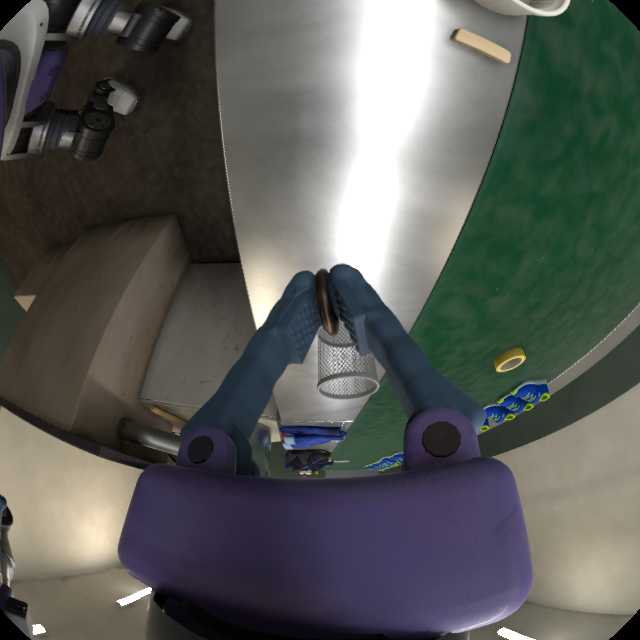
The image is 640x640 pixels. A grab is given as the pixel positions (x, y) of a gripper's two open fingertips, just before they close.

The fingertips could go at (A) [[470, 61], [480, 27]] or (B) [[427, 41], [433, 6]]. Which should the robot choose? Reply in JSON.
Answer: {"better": "A", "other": "misses"}

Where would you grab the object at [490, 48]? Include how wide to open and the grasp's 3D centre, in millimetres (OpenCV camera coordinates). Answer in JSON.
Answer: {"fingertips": [[475, 63], [481, 29]], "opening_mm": 35, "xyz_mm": [122, -211, 90]}

